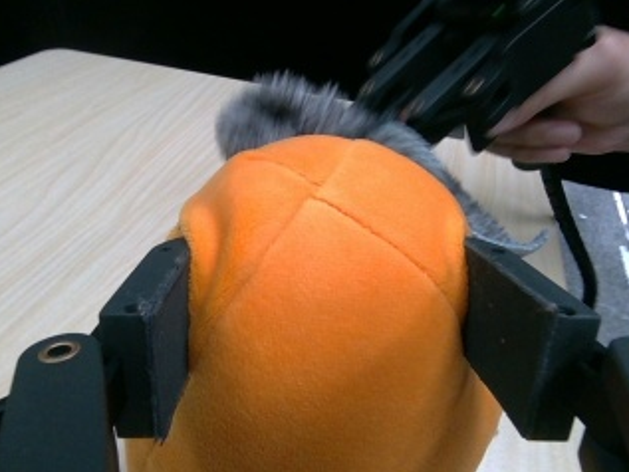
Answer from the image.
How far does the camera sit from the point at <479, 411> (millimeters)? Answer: Roughly 100 mm
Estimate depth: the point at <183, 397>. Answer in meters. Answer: Roughly 0.087 m
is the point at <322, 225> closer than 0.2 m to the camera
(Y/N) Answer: Y
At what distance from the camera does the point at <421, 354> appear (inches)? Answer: Roughly 3.5 in
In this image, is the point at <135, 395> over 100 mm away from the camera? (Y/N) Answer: N
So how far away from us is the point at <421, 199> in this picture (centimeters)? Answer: Roughly 9.8 cm
